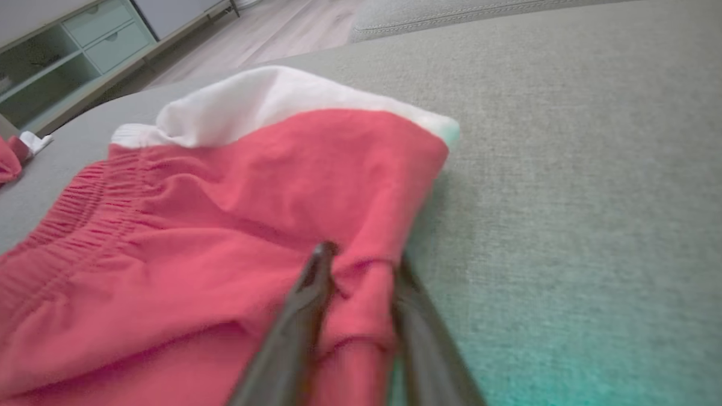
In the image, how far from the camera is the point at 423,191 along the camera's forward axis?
9.3 cm

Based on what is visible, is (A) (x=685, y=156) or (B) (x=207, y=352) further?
(A) (x=685, y=156)

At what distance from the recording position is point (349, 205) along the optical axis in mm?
94

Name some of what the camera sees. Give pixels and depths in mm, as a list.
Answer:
- pale cabinet (58, 52): 1541 mm

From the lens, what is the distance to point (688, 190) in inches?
3.60

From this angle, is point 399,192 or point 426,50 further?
point 426,50

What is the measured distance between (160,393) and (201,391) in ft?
0.042

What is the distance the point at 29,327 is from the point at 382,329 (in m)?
0.112

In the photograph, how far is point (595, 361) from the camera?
2.69 inches

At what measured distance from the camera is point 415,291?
3.00 inches

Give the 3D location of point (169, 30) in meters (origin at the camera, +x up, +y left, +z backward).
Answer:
(1.161, 1.282, -2.007)

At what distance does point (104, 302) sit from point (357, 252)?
0.273 feet

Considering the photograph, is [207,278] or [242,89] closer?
[207,278]

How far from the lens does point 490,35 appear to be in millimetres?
211

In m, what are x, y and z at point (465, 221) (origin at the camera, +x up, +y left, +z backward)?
(-0.006, -0.036, -0.103)

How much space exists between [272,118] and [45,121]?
2063 mm

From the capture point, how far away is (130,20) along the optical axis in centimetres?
177.0

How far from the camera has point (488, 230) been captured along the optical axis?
9.9 cm
